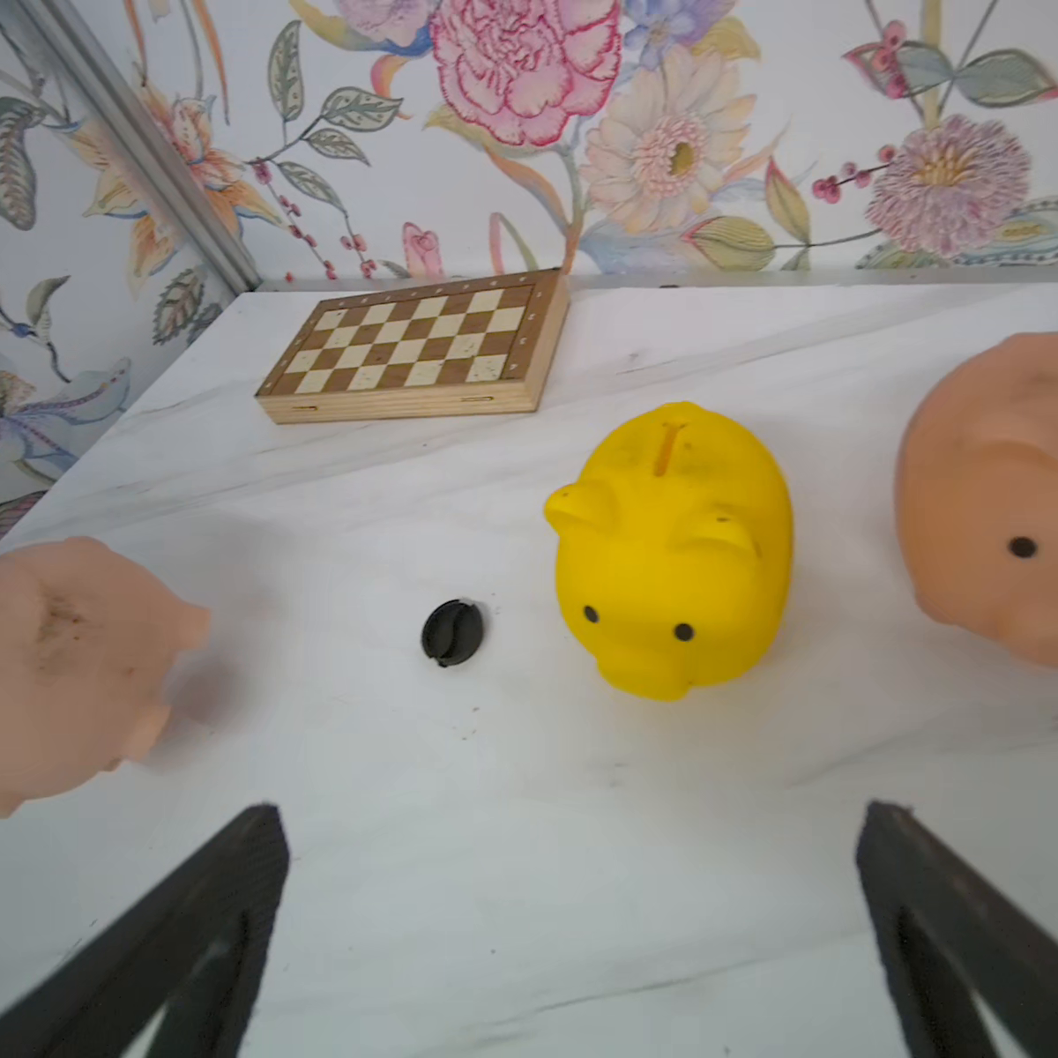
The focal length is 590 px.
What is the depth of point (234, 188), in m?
0.645
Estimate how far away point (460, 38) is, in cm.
44.4
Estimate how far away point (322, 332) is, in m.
0.516
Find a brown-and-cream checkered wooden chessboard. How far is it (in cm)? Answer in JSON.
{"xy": [417, 353], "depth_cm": 45.6}
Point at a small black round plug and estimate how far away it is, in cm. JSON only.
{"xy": [451, 633], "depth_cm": 32.8}
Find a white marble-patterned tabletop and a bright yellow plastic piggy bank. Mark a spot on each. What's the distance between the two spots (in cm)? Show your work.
White marble-patterned tabletop: at (565, 934), depth: about 23.7 cm
Bright yellow plastic piggy bank: at (674, 549), depth: about 21.1 cm
Difference across the image: about 15.0 cm
Depth difference = 23.7 - 21.1 = 2.6 cm
Straight-line distance = sqrt(difference across the image^2 + depth difference^2) = sqrt(15.0^2 + 2.6^2) = 15.2 cm
